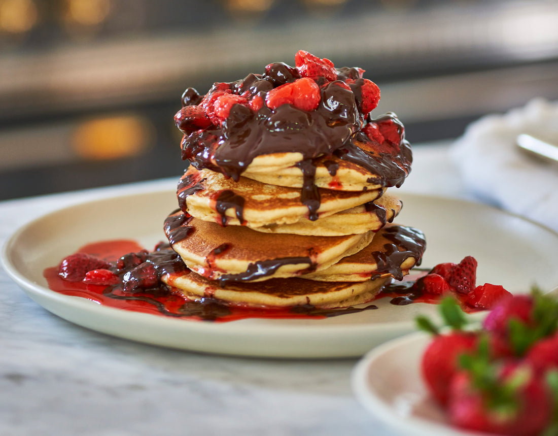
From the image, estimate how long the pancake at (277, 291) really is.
It's about 3.9 inches long.
